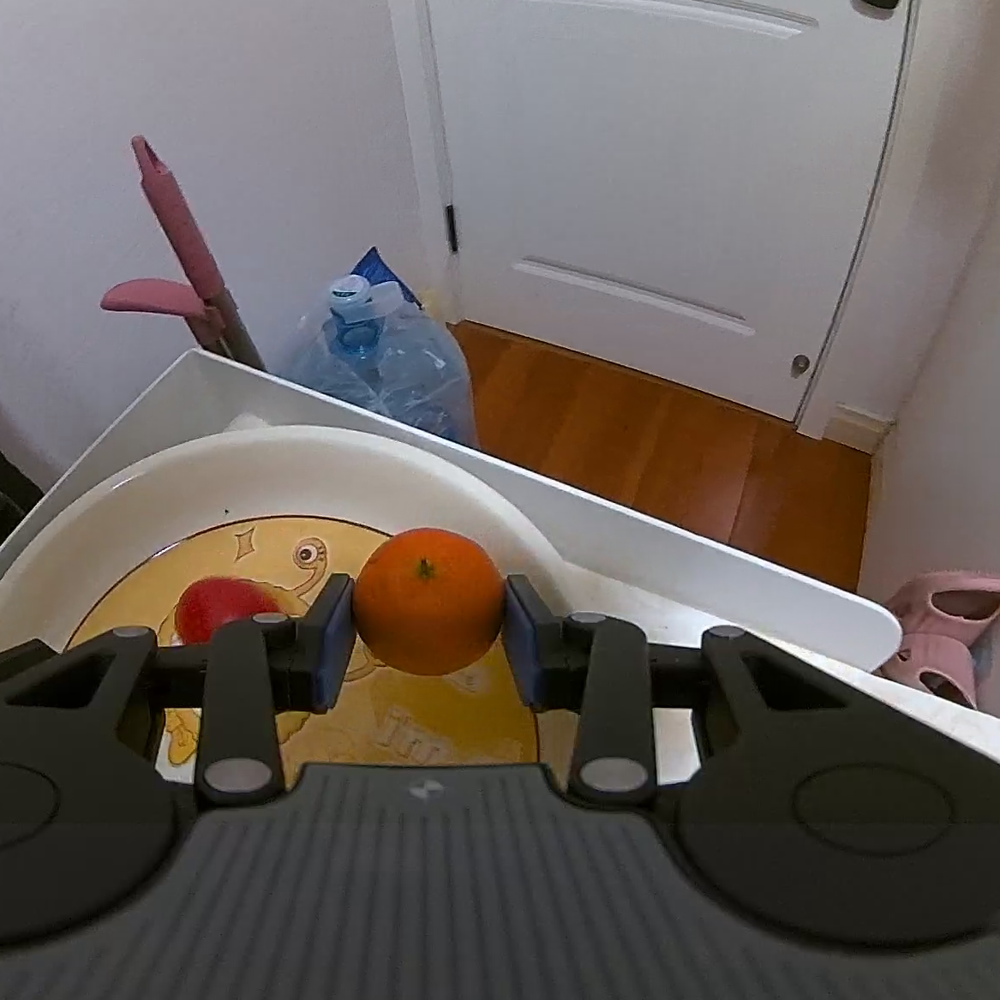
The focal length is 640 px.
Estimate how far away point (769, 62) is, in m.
0.692
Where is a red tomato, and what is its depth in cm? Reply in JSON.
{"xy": [212, 601], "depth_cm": 17.1}
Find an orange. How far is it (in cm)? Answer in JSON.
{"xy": [431, 594], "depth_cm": 12.5}
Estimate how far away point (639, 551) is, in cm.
17.9
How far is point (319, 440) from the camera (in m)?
0.206
